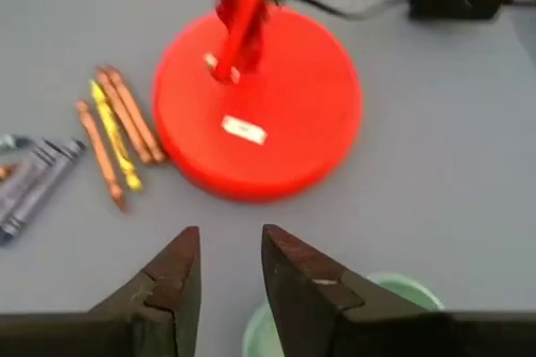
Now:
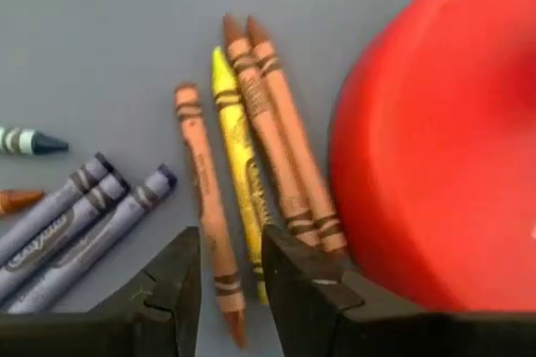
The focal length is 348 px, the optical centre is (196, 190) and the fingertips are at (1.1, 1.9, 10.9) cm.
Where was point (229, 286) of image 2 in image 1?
[112, 184]
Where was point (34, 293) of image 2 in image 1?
[26, 206]
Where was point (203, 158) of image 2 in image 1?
[93, 132]
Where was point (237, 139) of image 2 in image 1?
[107, 120]
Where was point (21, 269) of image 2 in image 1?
[17, 196]
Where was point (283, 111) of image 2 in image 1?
[128, 104]
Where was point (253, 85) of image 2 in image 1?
[111, 94]
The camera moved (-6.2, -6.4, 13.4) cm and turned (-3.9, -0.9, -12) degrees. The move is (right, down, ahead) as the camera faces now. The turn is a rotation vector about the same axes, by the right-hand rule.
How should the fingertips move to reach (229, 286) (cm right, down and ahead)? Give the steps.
Same point in image 1: (112, 184)
Lens distortion: small
With the camera's turn undone = (112, 184) rotated by (3.9, 0.9, 12) degrees = (123, 144)
Disparity in y = 144 − 286 = -142 px
Pixels from centre = 144 − 190 = -46 px
Depth = (focal length × move down − pixels from centre × move ahead) ÷ disparity = (348 × (-6.4) − (-46) × 13.4) ÷ (-142) = (-2227.2 − (-616.4)) ÷ (-142) = -1610.8 ÷ (-142) = 11.3 cm
Right of the camera = (x − centre x) × depth ÷ focal length = (229 − 196) × 11.3 ÷ 348 = 1.1 cm
Down from the camera = (y − centre y) × depth ÷ focal length = (286 − 190) × 11.3 ÷ 348 = 3.1 cm
From the fingertips = (right, down, depth) − fingertips = (1.1, 3.1, 11.3) − (1.1, 1.9, 10.9) = (0.0, 1.2, 0.4) cm
If I closed now, would that point be between the fingertips? maybe
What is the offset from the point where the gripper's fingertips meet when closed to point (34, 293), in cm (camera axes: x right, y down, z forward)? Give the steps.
Same point in image 1: (26, 206)
Lens distortion: small
With the camera's turn undone = (26, 206) rotated by (3.9, 0.9, 12) degrees = (35, 147)
Disparity in y = 147 − 293 = -146 px
Pixels from centre = 147 − 190 = -43 px
Depth = (focal length × move down − pixels from centre × move ahead) ÷ disparity = (348 × (-6.4) − (-43) × 13.4) ÷ (-146) = (-2227.2 − (-576.2)) ÷ (-146) = -1651 ÷ (-146) = 11.3 cm
Right of the camera = (x − centre x) × depth ÷ focal length = (34 − 196) × 11.3 ÷ 348 = -5.3 cm
Down from the camera = (y − centre y) × depth ÷ focal length = (293 − 190) × 11.3 ÷ 348 = 3.3 cm
From the fingertips = (right, down, depth) − fingertips = (-5.3, 3.3, 11.3) − (1.1, 1.9, 10.9) = (-6.4, 1.4, 0.4) cm
If I closed now, would that point be between the fingertips? no
